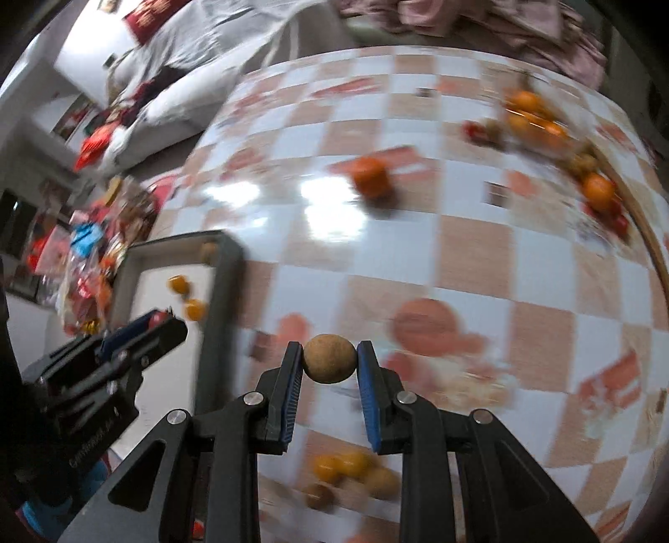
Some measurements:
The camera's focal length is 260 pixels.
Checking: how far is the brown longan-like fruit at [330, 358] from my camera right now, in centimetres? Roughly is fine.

11

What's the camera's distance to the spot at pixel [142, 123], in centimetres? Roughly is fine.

106

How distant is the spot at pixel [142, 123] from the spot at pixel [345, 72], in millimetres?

1577

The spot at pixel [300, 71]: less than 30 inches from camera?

yes

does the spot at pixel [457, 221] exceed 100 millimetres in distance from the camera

yes

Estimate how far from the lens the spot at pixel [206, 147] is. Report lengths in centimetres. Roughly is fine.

35

